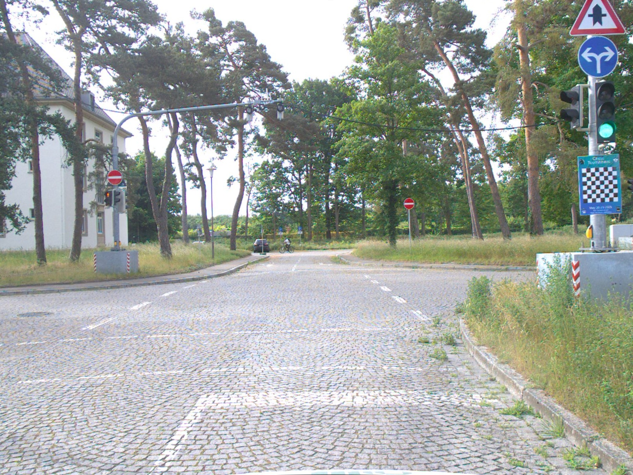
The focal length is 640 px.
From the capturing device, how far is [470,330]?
9326mm

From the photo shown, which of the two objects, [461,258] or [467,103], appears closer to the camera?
[461,258]

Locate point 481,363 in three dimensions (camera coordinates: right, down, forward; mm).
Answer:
(1991, 1454, 7695)

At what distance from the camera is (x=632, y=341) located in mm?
5659

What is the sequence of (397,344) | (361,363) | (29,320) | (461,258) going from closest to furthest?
(361,363) < (397,344) < (29,320) < (461,258)

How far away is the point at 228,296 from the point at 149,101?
14.5m

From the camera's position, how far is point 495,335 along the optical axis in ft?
26.8

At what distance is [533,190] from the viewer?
109ft

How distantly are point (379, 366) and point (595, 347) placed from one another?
2.51 meters

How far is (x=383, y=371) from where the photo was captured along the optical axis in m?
7.37

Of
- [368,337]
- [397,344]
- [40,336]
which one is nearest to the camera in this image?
[397,344]

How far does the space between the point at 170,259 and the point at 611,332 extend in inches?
1143

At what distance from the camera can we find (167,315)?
44.1 feet

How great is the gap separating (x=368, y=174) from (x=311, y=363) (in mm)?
33996

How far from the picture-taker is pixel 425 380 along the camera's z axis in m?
6.86

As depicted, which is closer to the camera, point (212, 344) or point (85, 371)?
point (85, 371)

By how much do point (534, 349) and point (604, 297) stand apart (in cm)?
225

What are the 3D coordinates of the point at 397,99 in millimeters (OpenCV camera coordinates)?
(4817, -7761, 37730)

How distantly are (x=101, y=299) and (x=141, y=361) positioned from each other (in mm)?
9684

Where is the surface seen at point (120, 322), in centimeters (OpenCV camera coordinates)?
(-380, 157, 1244)

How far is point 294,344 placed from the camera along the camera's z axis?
9195 mm

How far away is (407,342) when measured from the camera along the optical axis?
9.19 meters

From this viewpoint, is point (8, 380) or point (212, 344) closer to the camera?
point (8, 380)
